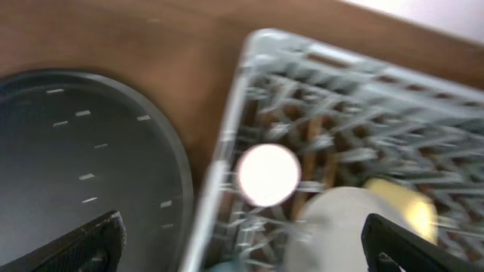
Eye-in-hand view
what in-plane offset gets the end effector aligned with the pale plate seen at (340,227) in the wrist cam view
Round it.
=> Right by 12 centimetres, down by 14 centimetres
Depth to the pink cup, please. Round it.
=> 25 centimetres
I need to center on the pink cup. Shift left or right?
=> Right
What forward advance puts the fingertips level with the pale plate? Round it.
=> 14 centimetres
